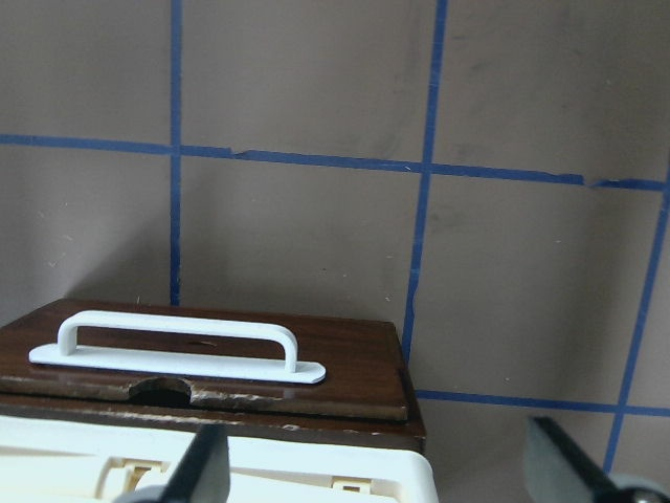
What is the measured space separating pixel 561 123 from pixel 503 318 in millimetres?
201

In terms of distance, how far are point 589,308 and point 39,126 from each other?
1.902 feet

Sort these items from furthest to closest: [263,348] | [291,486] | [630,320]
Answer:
[630,320] → [263,348] → [291,486]

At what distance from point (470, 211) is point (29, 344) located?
398 millimetres

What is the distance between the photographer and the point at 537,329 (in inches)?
19.86

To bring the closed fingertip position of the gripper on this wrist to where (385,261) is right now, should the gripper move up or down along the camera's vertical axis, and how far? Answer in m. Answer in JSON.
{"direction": "up", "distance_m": 0.047}

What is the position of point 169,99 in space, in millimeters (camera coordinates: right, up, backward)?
(-164, 142, -461)

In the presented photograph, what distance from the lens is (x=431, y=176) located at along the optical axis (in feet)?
1.55

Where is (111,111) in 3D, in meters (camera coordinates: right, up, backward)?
(-0.221, 0.132, -0.465)

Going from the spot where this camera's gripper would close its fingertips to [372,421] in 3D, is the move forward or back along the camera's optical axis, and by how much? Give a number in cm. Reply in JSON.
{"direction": "forward", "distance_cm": 15.5}

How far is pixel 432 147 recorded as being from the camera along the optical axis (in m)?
0.47

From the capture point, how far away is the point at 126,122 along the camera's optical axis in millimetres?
466

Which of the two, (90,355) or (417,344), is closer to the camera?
(90,355)

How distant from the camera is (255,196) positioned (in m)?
0.48

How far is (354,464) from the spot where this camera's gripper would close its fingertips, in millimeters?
143

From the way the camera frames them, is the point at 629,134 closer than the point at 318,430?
No

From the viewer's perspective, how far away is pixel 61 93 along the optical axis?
0.46 meters

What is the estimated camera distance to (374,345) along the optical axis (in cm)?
42.5

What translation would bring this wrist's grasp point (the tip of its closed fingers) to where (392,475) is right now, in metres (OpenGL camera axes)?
(0.019, -0.072, -0.123)

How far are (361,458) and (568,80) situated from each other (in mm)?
384

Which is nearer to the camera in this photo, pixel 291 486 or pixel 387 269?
pixel 291 486

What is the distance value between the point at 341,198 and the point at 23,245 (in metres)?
0.33

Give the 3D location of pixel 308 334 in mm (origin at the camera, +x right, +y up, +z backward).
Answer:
(-30, -79, -444)

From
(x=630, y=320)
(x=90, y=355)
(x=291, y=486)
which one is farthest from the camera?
(x=630, y=320)

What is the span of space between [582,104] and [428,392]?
12.88 inches

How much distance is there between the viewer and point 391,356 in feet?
1.32

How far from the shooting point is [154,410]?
30.7 centimetres
